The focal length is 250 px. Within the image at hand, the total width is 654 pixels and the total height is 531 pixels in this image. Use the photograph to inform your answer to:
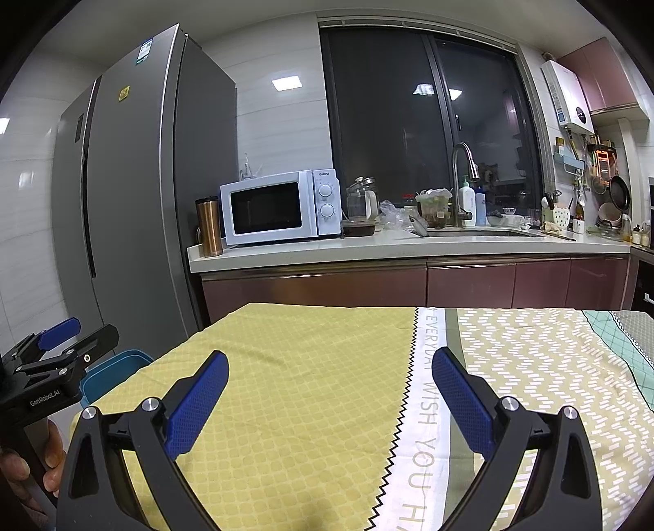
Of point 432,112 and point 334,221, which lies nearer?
point 334,221

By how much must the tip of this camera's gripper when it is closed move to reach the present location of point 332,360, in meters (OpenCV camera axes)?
(0.003, 0.066, 0.192)

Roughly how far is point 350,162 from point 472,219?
2.339 feet

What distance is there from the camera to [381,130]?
3.872 feet

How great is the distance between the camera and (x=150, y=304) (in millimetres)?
661

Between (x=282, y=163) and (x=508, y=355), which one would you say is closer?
(x=508, y=355)

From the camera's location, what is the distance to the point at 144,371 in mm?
285

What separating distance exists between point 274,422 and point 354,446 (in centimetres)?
8.3

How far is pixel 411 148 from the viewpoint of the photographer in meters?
1.202

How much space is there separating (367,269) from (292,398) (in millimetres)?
512

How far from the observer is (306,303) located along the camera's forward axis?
0.753m

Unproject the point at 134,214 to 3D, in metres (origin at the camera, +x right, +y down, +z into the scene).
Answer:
(-0.578, -0.204, 0.564)

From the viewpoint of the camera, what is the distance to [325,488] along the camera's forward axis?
0.142m

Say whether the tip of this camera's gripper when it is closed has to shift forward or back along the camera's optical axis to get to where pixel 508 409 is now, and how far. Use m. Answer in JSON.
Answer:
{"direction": "back", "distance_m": 0.072}

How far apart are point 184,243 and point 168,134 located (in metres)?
0.385

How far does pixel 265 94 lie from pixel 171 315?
1198mm

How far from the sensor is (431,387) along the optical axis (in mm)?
245

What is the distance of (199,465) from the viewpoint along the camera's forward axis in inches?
6.07

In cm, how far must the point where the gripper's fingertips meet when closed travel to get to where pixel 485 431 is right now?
8.7

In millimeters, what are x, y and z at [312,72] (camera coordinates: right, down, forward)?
(-87, -1136, 1003)

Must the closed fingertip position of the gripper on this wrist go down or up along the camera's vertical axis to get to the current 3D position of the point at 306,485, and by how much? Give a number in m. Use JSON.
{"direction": "down", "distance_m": 0.119}

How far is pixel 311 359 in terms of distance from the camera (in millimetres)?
324

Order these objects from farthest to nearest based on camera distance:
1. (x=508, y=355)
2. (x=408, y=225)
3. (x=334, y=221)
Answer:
1. (x=408, y=225)
2. (x=334, y=221)
3. (x=508, y=355)

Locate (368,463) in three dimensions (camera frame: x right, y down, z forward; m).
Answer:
(0.033, 0.147, 0.163)

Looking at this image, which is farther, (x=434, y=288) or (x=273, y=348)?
(x=434, y=288)

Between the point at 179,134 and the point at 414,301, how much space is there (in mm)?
965

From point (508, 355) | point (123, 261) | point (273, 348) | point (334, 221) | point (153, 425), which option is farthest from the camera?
point (334, 221)
